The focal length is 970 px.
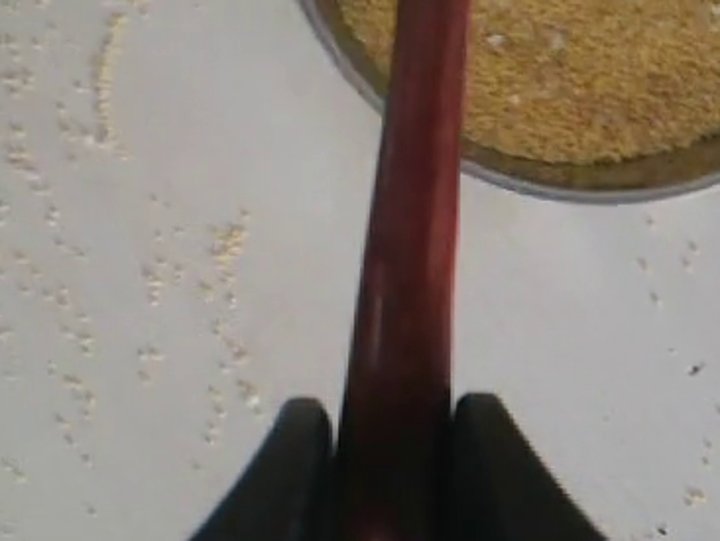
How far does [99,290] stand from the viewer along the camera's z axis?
0.915 ft

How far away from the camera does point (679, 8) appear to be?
0.214m

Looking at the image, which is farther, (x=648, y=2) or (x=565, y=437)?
(x=565, y=437)

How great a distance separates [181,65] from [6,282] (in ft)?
0.262

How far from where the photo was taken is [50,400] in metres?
0.287

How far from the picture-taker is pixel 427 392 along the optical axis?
0.109 m

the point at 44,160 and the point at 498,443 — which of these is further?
the point at 44,160

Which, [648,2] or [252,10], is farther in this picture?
[252,10]

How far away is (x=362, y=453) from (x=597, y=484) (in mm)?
192

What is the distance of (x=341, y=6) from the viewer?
21.2cm

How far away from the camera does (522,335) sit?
27.4cm

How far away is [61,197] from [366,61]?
0.107 metres

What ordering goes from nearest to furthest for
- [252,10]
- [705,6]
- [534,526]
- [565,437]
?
[534,526]
[705,6]
[252,10]
[565,437]

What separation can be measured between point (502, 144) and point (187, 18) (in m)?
0.097

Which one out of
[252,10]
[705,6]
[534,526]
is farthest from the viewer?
[252,10]

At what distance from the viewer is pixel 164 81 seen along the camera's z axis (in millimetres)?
265

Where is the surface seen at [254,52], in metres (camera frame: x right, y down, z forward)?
(-0.029, -0.059, 0.261)

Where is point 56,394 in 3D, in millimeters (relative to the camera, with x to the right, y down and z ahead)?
(-87, 35, 286)

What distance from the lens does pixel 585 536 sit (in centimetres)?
8.7

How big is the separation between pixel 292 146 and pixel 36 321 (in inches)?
3.51

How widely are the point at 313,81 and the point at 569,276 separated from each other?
0.089 m

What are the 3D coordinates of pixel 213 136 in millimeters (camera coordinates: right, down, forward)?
(-40, -37, 267)

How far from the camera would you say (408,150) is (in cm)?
10.6
